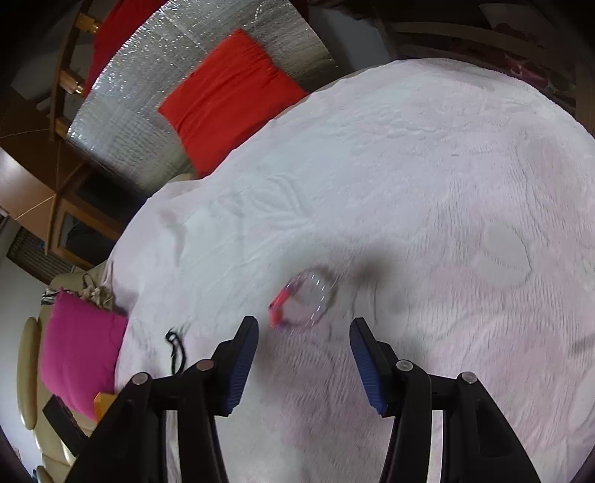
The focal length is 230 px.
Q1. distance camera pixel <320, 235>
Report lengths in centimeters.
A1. 20.4 cm

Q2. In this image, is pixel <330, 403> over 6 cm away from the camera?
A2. yes

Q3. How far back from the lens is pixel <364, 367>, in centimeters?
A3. 9.0 cm

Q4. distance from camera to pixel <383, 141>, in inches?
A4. 8.4 in

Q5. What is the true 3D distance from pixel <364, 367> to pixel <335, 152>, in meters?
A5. 0.238 m

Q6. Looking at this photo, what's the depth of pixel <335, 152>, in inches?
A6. 9.8 in

